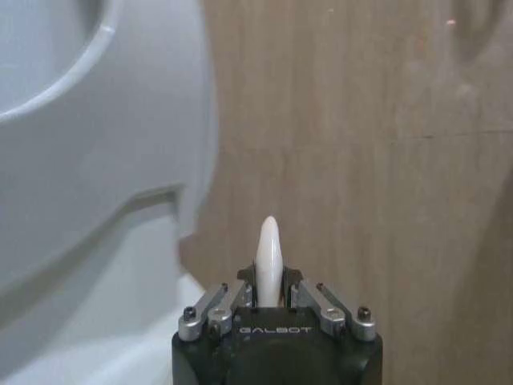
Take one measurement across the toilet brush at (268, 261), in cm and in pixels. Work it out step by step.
Physical size: about 2.2 cm
Edges: (254, 262), (282, 261)
Size in pixels = sqrt((282 - 254)^2 + (262 - 261)^2) = 28 px
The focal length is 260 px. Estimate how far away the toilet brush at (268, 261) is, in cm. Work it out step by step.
Depth = focal length * physical size / size in pixels = 260 * 2.2 / 28 = 20.4 cm
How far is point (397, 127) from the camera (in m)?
0.402
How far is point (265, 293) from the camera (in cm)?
18.9
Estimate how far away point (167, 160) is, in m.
0.217
